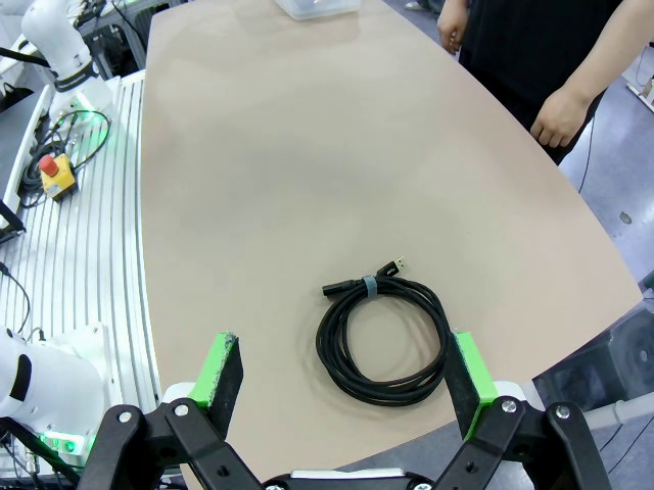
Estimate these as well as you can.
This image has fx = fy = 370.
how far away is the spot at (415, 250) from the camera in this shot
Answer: 41.9 cm
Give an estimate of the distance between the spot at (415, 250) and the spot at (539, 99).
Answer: 49.5 cm
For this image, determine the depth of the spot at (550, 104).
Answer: 53.5 cm
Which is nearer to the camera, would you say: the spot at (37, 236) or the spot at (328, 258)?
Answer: the spot at (328, 258)
